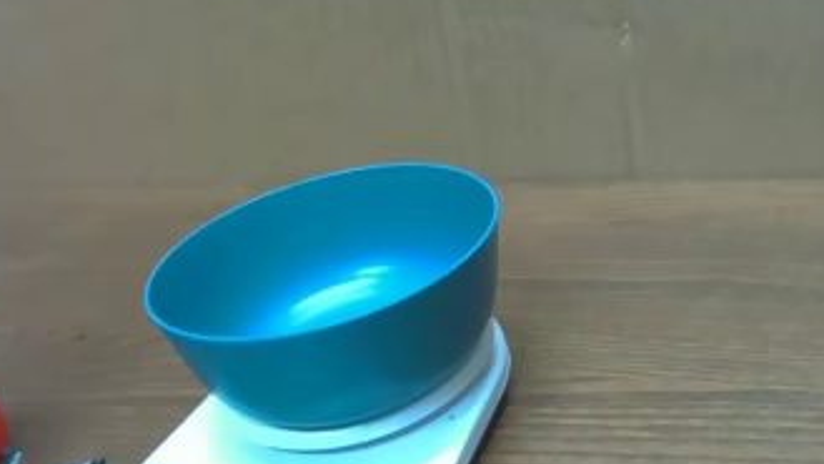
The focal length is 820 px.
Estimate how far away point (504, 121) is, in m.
0.671
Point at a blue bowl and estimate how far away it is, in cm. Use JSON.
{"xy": [319, 302], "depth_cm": 45.5}
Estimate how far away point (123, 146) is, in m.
0.825
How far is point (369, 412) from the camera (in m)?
0.351
